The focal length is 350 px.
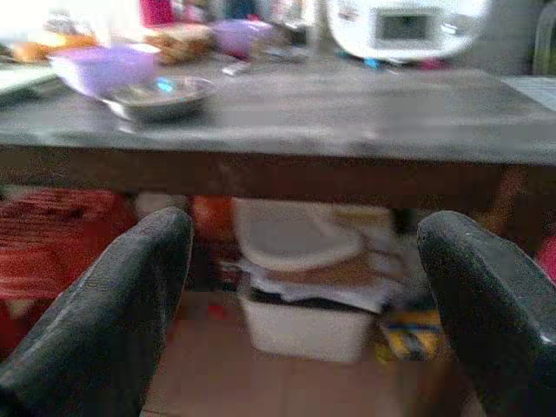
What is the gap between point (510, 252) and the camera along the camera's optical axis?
7.1cm

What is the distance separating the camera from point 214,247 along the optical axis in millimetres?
1040

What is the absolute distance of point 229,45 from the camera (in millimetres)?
790

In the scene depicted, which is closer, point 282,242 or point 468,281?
point 468,281

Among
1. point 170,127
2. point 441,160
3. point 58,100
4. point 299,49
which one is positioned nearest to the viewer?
point 441,160

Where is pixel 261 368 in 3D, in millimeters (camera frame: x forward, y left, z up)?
(900, 40, -418)

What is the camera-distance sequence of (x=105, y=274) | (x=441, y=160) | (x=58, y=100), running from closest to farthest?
(x=105, y=274), (x=441, y=160), (x=58, y=100)

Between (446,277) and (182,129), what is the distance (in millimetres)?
345

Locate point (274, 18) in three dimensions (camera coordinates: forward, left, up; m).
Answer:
(0.907, 0.007, 0.484)

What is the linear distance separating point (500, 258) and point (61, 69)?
55.3 centimetres

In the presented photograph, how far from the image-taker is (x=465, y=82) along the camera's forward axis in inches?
20.59

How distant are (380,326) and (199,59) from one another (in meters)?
0.73

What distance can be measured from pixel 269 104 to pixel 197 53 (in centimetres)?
40.3

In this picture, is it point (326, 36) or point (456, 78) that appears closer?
point (456, 78)

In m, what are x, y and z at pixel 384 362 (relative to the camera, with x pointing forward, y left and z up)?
(0.895, -0.275, -0.401)

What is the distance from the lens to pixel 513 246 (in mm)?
73

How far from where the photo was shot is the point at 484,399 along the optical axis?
0.233 ft

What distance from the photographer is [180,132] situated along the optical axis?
1.227 ft

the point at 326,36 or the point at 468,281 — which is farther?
the point at 326,36

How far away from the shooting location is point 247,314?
0.83 m

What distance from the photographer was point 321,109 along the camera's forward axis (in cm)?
42.4

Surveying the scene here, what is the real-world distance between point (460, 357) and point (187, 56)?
2.595 ft

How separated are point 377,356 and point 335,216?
378 mm
